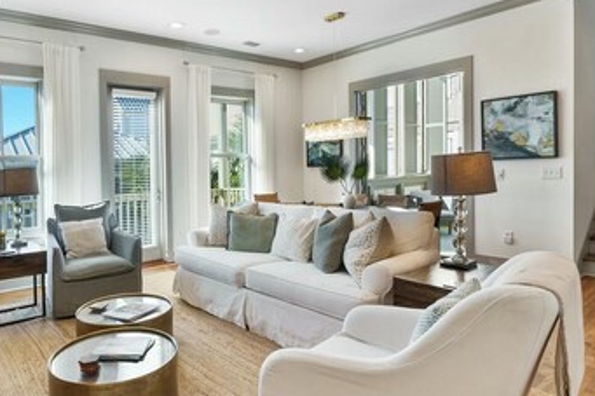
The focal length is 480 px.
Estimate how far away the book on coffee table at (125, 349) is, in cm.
236.6
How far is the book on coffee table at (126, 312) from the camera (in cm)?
299.0
